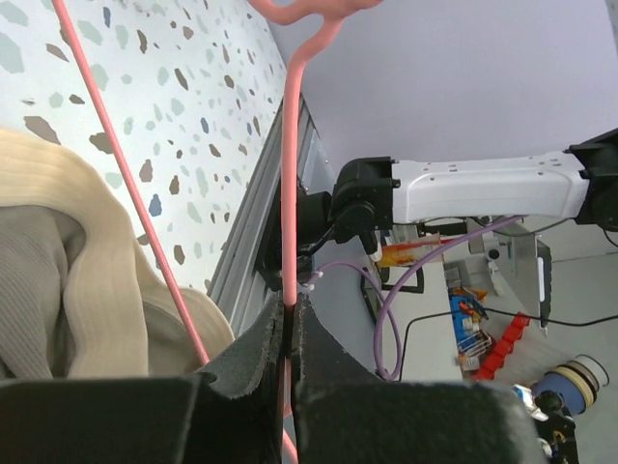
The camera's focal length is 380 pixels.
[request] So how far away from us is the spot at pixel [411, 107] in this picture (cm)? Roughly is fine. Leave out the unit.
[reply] 68
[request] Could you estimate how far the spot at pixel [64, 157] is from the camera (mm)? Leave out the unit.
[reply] 186
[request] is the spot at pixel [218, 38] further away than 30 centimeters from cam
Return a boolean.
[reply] true
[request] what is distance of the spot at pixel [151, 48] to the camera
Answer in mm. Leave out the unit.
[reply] 313
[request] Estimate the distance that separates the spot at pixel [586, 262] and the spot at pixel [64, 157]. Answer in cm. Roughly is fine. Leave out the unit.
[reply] 322
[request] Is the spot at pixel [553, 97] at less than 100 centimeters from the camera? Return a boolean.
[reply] true
